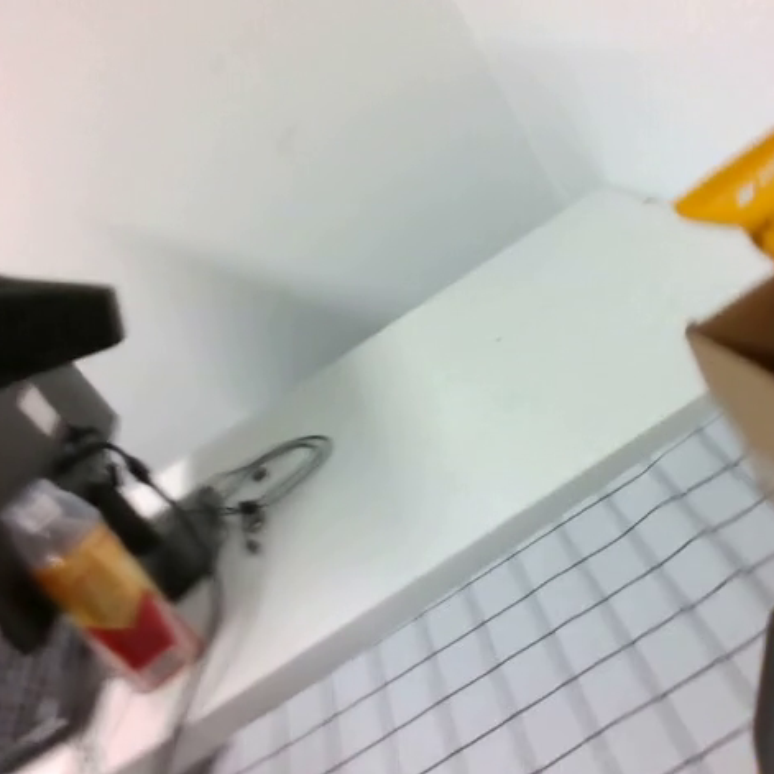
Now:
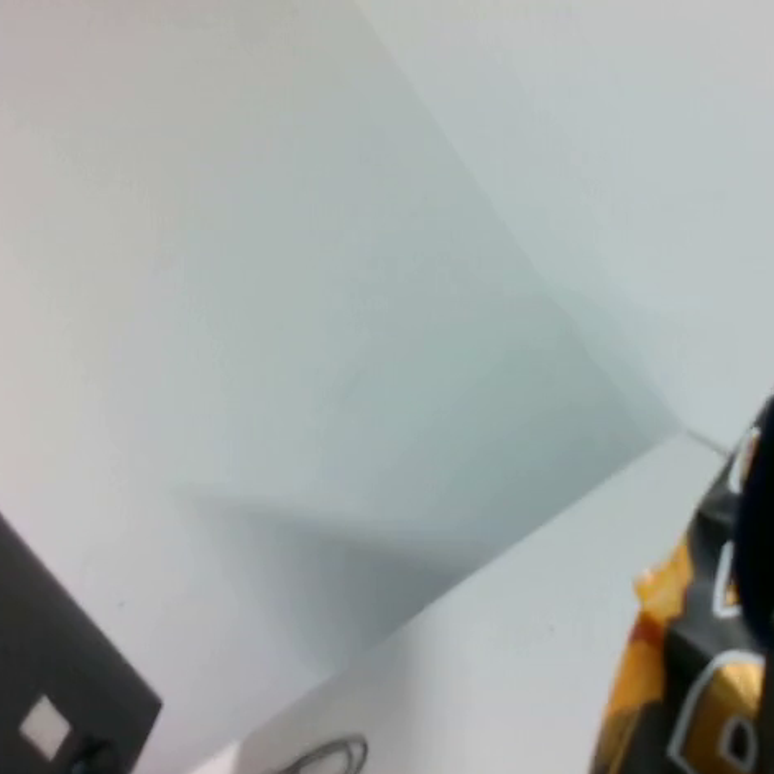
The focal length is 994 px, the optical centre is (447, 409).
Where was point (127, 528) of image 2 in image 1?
[84, 246]
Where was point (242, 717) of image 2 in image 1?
[189, 434]
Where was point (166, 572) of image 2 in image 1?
[122, 293]
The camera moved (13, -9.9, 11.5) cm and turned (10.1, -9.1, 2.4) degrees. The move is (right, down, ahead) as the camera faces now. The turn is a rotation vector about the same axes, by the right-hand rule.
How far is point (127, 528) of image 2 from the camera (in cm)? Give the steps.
Same point in image 1: (84, 246)
Lens distortion: small
Corrected for the turn = (84, 246) rotated by (-10.1, 9.1, -2.4) degrees = (255, 437)
Disparity in x = 255 - 127 = 128 px
Pixels from centre = 255 - 447 = -192 px
Depth = (focal length * move right - pixels from centre * move ahead) / disparity = (994 * 13 - (-192) * 11.5) / 128 = (12922 - (-2208)) / 128 = 15130 / 128 = 118.2 cm
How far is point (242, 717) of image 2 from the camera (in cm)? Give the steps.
Same point in image 1: (189, 434)
Lens distortion: small
Corrected for the turn = (189, 434) rotated by (-10.1, 9.1, -2.4) degrees = (354, 617)
Disparity in x = 354 - 242 = 112 px
Pixels from centre = 354 - 447 = -93 px
Depth = (focal length * move right - pixels from centre * move ahead) / disparity = (994 * 13 - (-93) * 11.5) / 112 = (12922 - (-1069.5)) / 112 = 13991.5 / 112 = 124.9 cm
